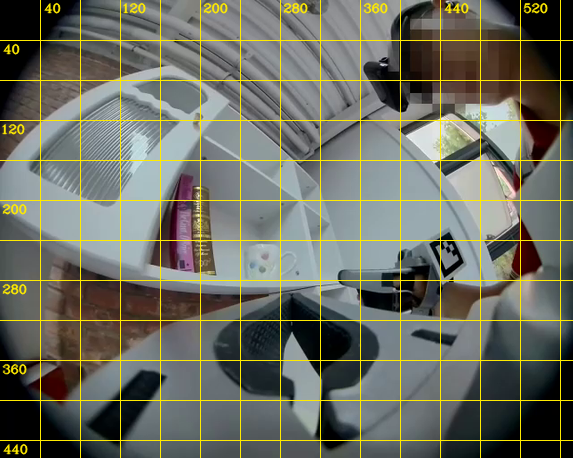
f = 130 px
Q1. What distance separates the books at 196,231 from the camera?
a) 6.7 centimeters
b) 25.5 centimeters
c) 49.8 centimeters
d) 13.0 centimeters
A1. b)

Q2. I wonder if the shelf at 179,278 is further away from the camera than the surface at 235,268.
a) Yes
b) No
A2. b)

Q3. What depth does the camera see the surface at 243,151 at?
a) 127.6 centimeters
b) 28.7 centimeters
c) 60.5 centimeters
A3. c)

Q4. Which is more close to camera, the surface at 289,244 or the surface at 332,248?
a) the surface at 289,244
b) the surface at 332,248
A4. a)

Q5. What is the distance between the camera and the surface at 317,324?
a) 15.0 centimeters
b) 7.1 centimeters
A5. b)

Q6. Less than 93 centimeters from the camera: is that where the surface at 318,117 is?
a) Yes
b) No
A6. b)

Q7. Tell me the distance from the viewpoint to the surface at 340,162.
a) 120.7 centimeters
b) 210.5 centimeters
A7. a)

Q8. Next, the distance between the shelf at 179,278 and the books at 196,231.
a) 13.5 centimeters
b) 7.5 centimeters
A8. a)

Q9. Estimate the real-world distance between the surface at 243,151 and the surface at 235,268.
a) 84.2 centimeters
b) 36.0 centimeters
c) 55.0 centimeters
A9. c)

